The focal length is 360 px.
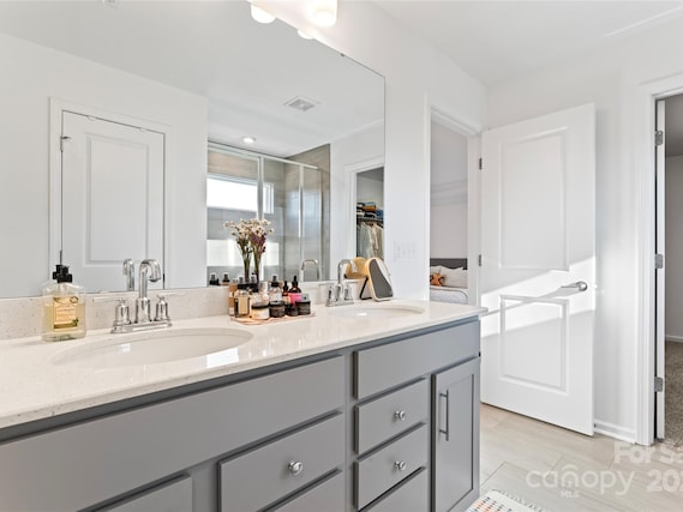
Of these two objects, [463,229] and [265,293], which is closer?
[265,293]

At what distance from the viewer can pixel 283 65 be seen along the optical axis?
161 cm

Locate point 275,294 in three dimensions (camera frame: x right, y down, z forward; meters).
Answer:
(-0.24, 0.14, 1.35)

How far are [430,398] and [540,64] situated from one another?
2.42m

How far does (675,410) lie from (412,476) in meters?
2.45

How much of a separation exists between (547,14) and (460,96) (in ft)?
2.22

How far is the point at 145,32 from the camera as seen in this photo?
121cm

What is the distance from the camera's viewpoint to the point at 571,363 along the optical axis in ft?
7.34

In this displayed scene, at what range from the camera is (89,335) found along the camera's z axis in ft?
3.38

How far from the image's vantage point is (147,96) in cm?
120

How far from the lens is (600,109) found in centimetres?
227

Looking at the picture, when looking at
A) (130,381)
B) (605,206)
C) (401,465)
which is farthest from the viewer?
(605,206)

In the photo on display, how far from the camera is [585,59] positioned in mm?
2334

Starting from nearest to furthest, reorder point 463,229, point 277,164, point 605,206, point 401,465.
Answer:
point 401,465 < point 277,164 < point 605,206 < point 463,229

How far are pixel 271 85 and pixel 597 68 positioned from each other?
2.12m

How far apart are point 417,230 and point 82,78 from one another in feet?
5.45

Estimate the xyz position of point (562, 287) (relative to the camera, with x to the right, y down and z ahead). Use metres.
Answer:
(1.42, 0.20, 2.28)

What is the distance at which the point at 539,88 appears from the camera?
2.55m

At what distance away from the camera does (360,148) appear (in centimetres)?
192

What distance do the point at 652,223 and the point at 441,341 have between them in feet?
5.59

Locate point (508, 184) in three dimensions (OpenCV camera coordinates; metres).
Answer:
(1.20, -0.52, 2.56)

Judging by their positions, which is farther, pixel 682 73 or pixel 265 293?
pixel 682 73

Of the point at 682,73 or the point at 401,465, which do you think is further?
the point at 682,73
